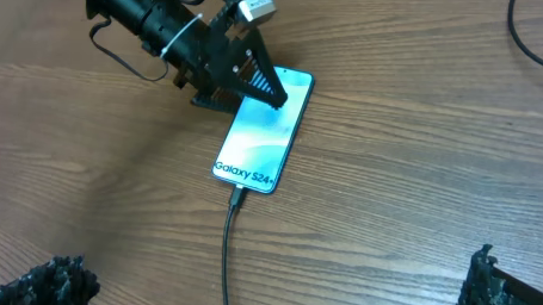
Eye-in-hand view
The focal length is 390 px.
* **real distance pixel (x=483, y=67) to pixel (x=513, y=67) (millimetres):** 27
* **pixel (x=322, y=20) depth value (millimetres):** 515
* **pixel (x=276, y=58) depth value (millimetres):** 516
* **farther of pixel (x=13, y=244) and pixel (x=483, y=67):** pixel (x=13, y=244)
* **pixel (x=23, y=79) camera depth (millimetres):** 757
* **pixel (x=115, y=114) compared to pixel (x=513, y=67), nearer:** pixel (x=513, y=67)
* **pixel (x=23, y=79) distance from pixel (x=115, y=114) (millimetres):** 310
